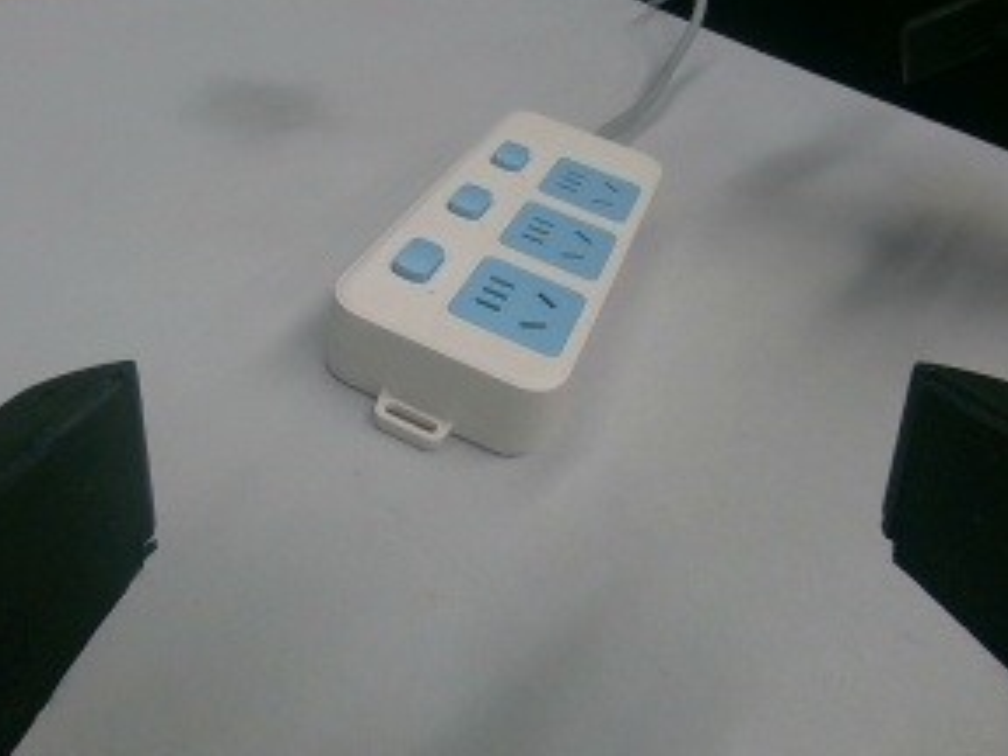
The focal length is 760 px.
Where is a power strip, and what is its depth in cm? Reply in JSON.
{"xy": [470, 295], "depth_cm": 22.2}
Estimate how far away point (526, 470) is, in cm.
21.5
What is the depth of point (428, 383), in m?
0.209
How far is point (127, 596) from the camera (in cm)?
16.6
